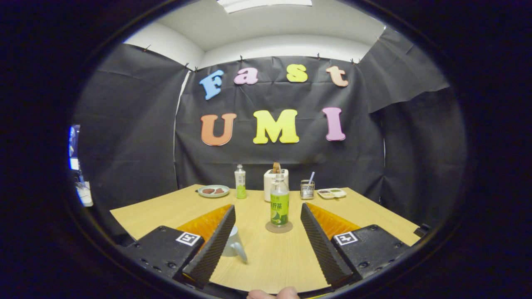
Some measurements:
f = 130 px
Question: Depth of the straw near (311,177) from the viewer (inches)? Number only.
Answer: 29.0

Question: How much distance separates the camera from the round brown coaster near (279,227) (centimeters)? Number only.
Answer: 38.1

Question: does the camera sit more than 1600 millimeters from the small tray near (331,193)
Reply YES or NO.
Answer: NO

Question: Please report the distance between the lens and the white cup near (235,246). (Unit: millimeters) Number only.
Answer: 190

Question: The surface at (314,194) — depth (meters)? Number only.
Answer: 0.664

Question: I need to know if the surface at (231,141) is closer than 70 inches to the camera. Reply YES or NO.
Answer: YES

